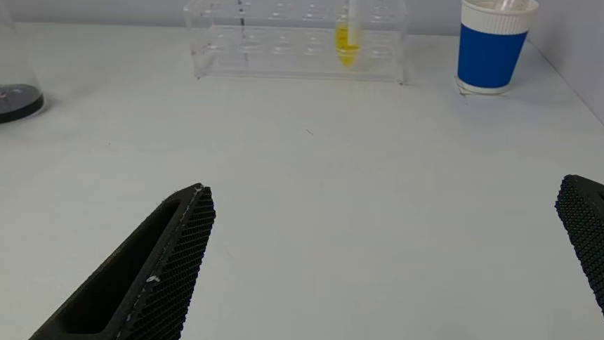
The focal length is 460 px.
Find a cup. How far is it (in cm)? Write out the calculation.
Pixel: (495, 29)
Edge pixels: (494, 94), (499, 8)
Size in pixels = √((499 - 494)² + (94 - 8)²) = 86 px
Physical size ≈ 9.0 cm
Depth = focal length × physical size / size in pixels = 460 × 9.0 / 86 = 48.1 cm
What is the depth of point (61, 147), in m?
0.394
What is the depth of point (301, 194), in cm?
35.4
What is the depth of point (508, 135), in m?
0.435
